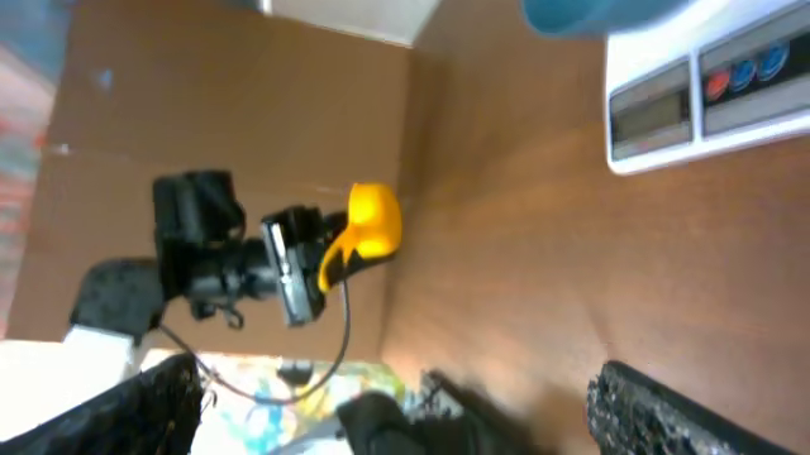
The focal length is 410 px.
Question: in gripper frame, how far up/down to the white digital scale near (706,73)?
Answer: 0.053 m up

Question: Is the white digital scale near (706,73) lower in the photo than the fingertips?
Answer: Nope

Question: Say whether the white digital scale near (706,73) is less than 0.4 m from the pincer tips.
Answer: Yep

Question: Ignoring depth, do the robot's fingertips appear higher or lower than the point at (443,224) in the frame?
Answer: Lower

